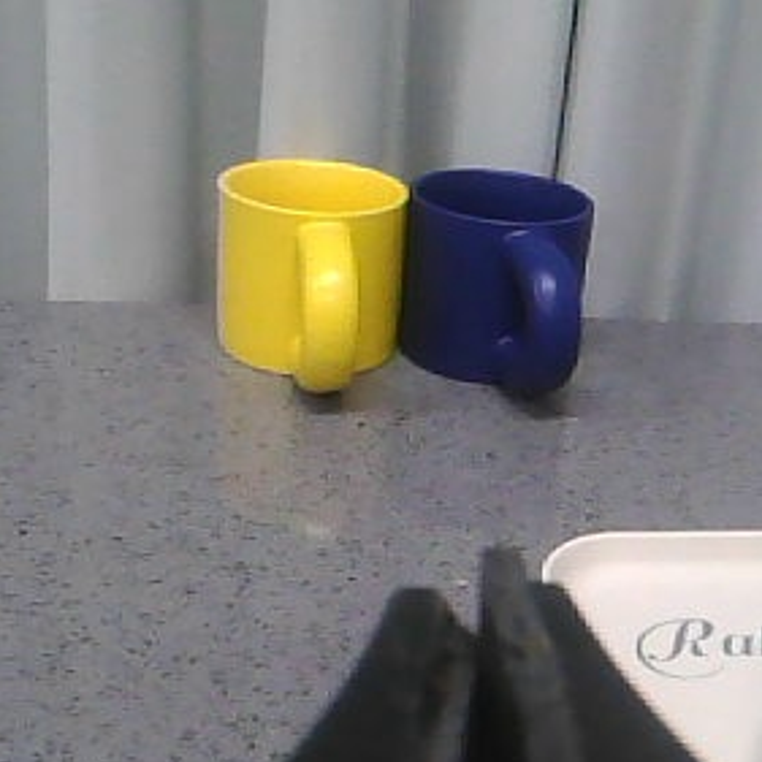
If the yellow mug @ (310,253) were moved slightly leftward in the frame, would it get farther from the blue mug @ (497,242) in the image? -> yes
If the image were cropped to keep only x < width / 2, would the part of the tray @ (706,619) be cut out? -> yes
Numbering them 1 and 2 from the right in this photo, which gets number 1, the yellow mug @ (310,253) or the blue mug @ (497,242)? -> the blue mug
